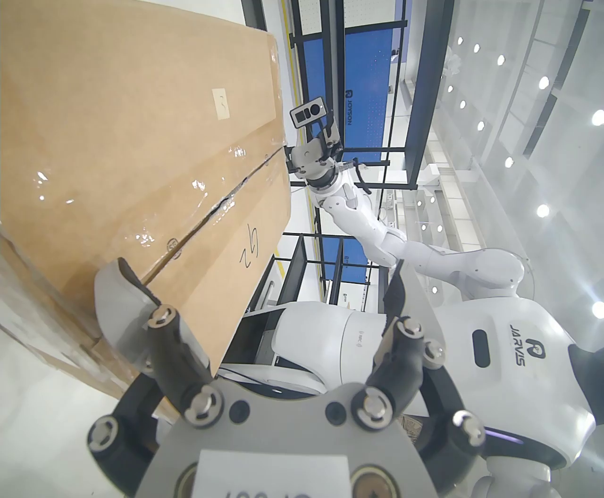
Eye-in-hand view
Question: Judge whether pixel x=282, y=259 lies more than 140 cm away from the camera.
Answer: yes

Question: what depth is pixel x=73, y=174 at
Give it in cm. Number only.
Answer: 8.1

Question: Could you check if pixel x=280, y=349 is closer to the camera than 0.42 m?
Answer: no

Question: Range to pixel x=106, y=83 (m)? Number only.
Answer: 0.088

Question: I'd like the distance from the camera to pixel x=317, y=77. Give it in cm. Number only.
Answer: 237.1

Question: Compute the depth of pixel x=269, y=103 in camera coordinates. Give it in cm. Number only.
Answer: 25.4

